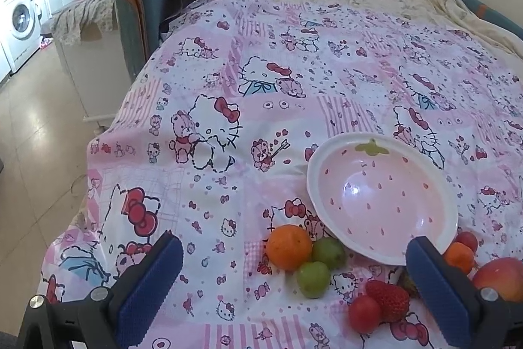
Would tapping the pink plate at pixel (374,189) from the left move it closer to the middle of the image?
no
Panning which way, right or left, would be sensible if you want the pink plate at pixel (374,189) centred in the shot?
right
